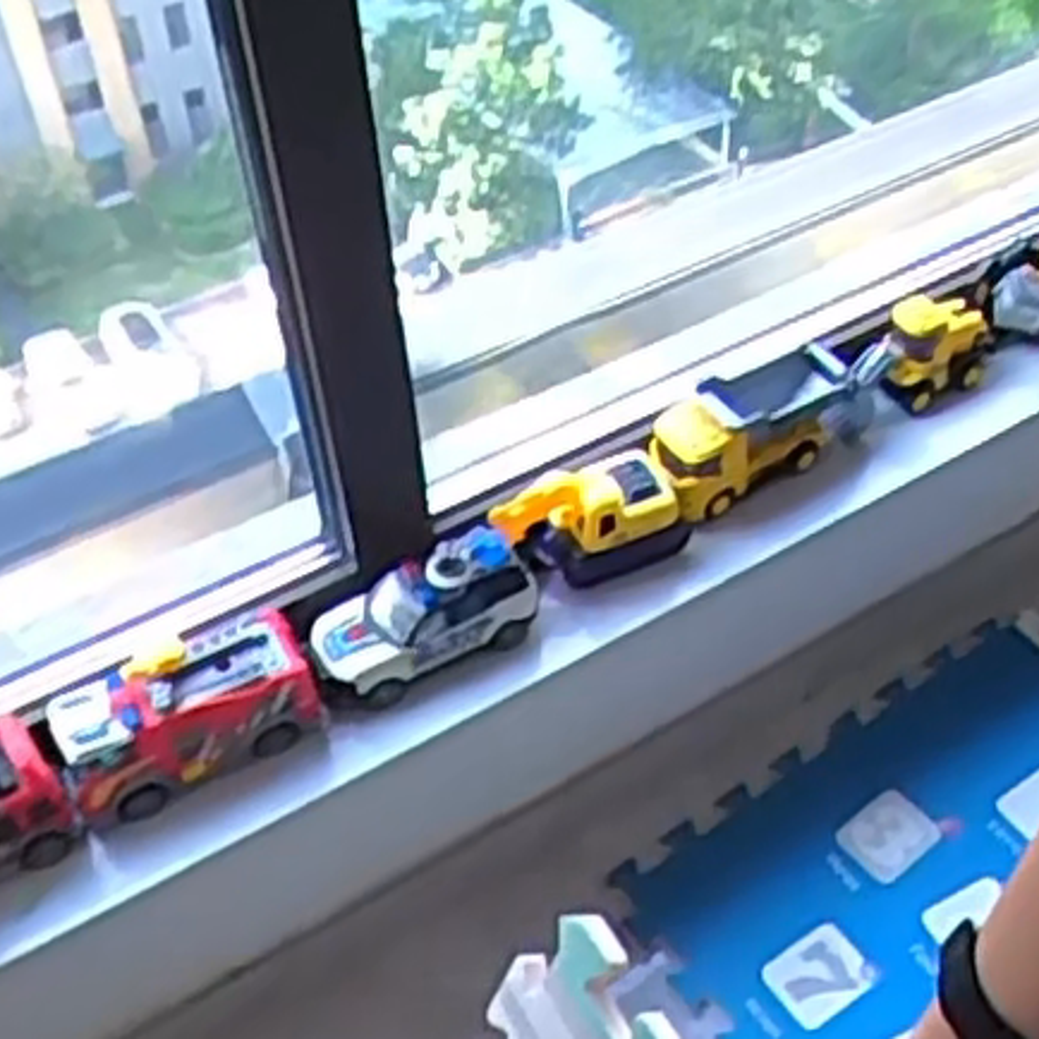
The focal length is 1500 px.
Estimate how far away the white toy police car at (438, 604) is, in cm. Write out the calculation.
Edges: (315, 670), (530, 568)
True size ≈ 19.1 cm
Size in the image = sqrt((530 - 315)^2 + (670 - 568)^2) = 238 px
Distance = focal length * true size / size in the image = 1500 * 19.1 / 238 = 120.4 cm
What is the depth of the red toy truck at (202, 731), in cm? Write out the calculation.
Edges: (62, 778), (309, 659)
True size ≈ 20.9 cm
Size in the image = sqrt((309 - 62)^2 + (778 - 659)^2) = 274 px
Distance = focal length * true size / size in the image = 1500 * 20.9 / 274 = 114.4 cm
